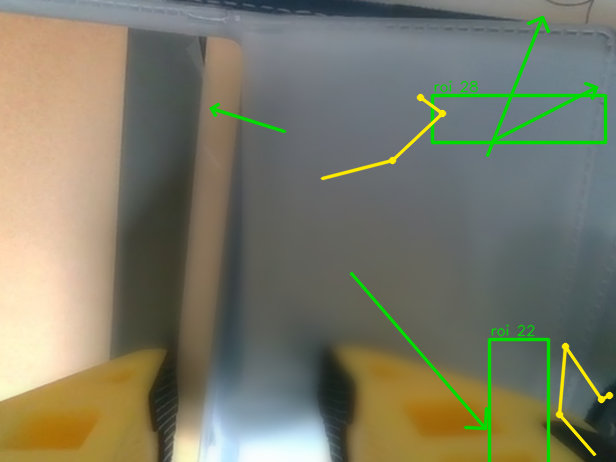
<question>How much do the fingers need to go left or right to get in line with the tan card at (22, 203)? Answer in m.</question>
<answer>0.041 left</answer>
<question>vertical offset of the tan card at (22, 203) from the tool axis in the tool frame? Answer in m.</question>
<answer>0.029 up</answer>
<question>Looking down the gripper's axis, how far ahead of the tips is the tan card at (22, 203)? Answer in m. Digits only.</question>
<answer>0.011</answer>
